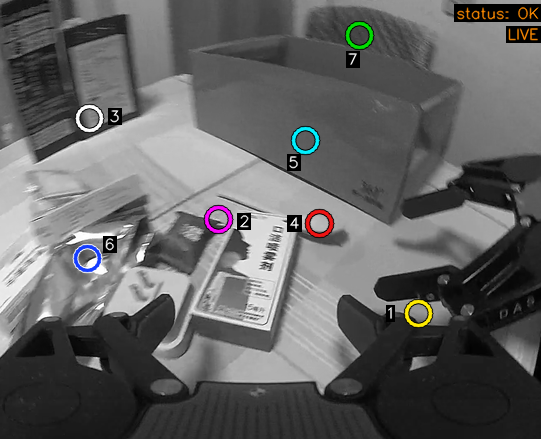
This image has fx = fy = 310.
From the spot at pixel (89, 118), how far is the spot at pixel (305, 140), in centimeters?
approx. 36.9 cm
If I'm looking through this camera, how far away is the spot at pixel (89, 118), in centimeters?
approx. 43.3 cm
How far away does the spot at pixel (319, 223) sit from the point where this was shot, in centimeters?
approx. 28.0 cm
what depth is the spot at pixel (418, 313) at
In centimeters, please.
approx. 22.2 cm
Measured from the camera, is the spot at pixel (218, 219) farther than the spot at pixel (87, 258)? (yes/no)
yes
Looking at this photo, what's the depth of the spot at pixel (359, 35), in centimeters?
approx. 76.5 cm
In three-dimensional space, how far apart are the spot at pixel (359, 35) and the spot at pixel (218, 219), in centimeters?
approx. 78.0 cm
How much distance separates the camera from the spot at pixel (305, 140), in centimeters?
approx. 32.5 cm
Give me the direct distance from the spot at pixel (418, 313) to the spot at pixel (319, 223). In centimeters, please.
approx. 12.0 cm
